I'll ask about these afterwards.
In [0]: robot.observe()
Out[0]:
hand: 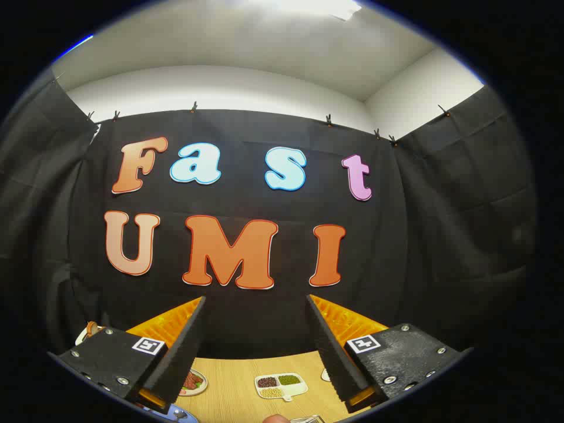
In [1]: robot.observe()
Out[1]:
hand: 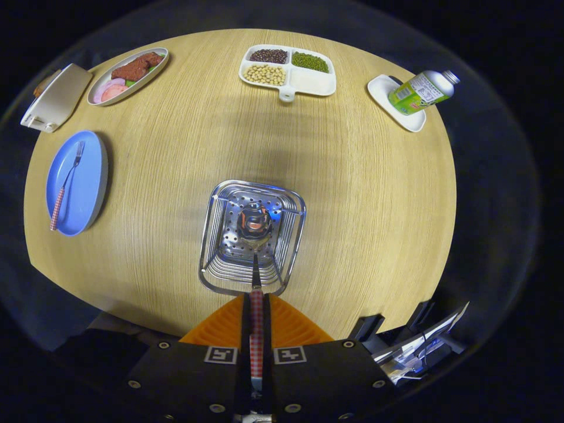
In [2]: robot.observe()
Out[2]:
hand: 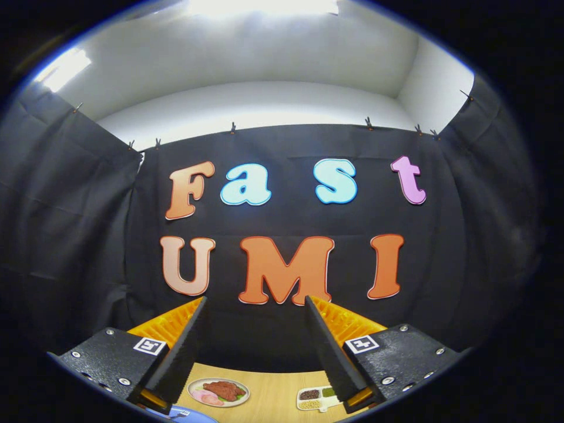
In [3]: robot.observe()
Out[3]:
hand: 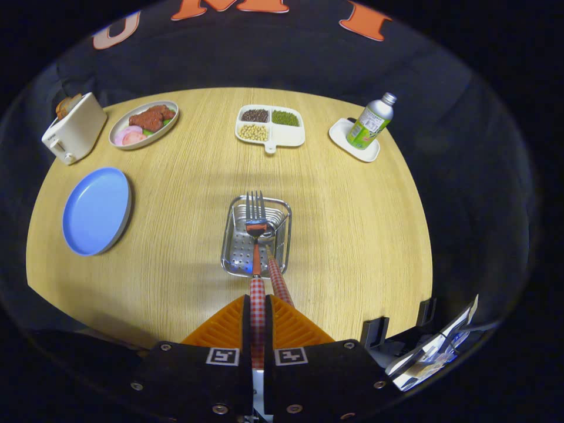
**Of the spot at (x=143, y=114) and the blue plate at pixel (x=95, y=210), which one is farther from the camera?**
The farther one is the spot at (x=143, y=114).

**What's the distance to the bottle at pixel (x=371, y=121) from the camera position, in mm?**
I'd estimate 320 mm.

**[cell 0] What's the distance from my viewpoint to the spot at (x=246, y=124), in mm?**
The camera is 802 mm from the spot at (x=246, y=124).

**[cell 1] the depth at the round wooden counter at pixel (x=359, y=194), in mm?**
263 mm, roughly.

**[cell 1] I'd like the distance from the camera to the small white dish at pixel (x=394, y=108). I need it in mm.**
Depth: 253 mm.

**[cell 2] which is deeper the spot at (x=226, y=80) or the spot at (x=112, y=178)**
The spot at (x=226, y=80) is further.

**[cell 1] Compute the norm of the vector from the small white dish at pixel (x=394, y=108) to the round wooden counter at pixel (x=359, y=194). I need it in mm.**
Straight line: 206 mm.

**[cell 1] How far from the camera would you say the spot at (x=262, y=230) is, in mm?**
The depth is 233 mm.

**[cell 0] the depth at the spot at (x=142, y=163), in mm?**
Its depth is about 663 mm.

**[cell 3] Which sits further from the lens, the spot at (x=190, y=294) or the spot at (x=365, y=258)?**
The spot at (x=365, y=258), I'd say.

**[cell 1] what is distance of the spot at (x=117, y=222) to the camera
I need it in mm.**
217 mm, roughly.

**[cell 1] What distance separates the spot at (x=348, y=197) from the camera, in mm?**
261 mm or so.

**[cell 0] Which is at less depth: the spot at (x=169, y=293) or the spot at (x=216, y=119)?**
It looks like the spot at (x=169, y=293) is nearer.

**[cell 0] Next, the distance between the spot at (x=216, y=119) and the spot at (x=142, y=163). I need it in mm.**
Roughly 415 mm in a straight line.

